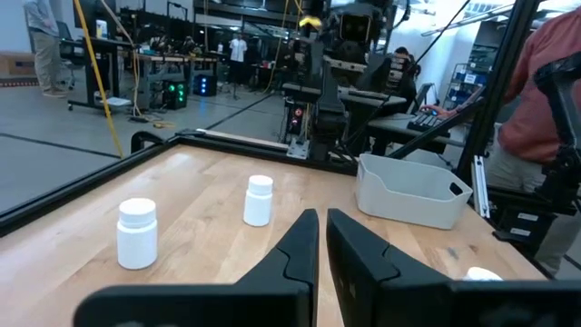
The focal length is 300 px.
1. You're looking through the wrist camera. How would you move to aim straight at the bottle at 137,233?
Left 17.6 centimeters, down 11.8 centimeters
2. tcp to the bottle at 137,233 along the approach axis, how far
17.1 centimeters
